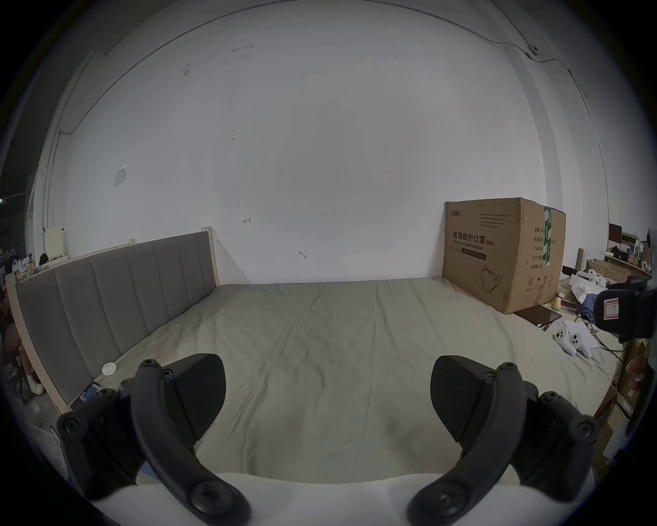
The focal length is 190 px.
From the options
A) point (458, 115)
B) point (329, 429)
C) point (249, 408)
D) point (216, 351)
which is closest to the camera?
point (329, 429)

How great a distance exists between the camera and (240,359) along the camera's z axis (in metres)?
0.475

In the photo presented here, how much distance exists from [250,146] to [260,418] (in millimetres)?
1291

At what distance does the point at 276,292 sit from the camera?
1004mm

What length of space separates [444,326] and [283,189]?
3.448ft

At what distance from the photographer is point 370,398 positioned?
0.346 m

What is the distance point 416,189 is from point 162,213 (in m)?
1.764

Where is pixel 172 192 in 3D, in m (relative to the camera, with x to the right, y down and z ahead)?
(-1.103, -0.501, 1.040)

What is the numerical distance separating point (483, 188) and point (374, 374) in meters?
1.400

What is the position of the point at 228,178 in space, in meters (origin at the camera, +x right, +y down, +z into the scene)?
(-0.622, -0.524, 1.043)

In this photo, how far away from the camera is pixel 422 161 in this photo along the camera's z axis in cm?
101.6

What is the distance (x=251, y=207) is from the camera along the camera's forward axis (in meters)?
1.088

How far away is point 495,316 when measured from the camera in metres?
0.591

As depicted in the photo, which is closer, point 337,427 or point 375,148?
point 337,427

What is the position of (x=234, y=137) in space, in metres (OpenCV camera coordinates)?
(-0.596, -0.797, 0.979)

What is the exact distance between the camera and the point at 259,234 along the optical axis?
1125mm

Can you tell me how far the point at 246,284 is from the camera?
1192 mm

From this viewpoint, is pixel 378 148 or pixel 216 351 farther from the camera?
pixel 378 148

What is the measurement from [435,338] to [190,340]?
819mm

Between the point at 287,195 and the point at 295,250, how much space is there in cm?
32.9

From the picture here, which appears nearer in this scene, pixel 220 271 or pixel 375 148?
pixel 375 148

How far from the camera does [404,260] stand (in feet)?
3.807

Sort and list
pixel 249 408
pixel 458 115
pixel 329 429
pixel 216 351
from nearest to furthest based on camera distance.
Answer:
1. pixel 329 429
2. pixel 249 408
3. pixel 216 351
4. pixel 458 115
